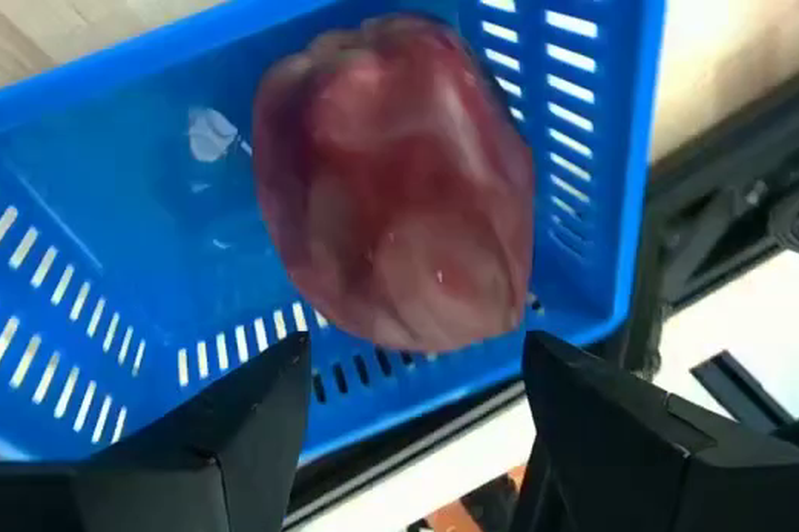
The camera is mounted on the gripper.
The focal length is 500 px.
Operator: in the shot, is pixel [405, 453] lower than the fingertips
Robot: Yes
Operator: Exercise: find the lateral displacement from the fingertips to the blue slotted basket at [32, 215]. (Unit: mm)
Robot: 108 millimeters left
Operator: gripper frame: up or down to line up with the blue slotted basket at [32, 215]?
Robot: Up
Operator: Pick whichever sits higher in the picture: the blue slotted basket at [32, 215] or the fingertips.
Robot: The blue slotted basket at [32, 215]
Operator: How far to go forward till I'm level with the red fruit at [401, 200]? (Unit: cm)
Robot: 0.8 centimeters
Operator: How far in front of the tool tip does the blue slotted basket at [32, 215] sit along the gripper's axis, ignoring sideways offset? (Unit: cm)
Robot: 3.7 centimeters
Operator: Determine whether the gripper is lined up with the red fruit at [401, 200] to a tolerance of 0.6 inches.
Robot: No
